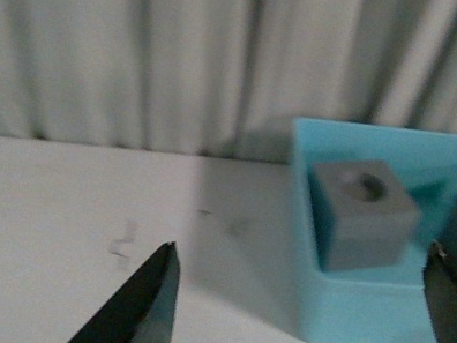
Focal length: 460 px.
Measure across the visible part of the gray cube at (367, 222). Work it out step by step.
True size ~ 11.4 cm
Edge pixels: (362, 161), (371, 266)
Size in pixels = sqrt((371 - 362)**2 + (266 - 161)**2) = 105 px
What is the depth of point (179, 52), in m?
0.52
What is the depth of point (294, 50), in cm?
51.4
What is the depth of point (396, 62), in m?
0.53
